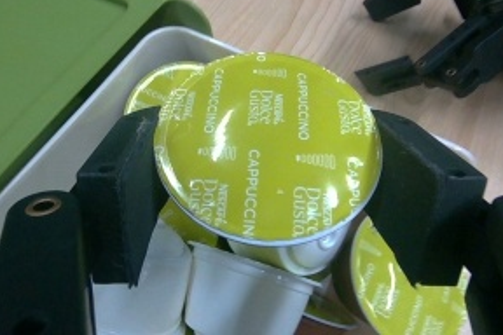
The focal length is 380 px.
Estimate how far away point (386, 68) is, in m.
0.256
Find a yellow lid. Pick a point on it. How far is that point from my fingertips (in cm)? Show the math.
Where the fingertips would meet: pixel (259, 151), depth ≈ 11.4 cm
Yellow lid: pixel (269, 147), depth ≈ 8.9 cm
Ahead = object depth − fingertip depth = 8.9 − 11.4 = -2.5 cm
Right of the fingertips ≈ 0.0 cm
Down from the fingertips ≈ -0.2 cm
Straight-line distance = √(ahead² + right² + down²) = √((-2.5)² + 0.0² + (-0.2)²) = 2.5 cm
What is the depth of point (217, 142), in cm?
9.1
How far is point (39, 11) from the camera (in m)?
0.150
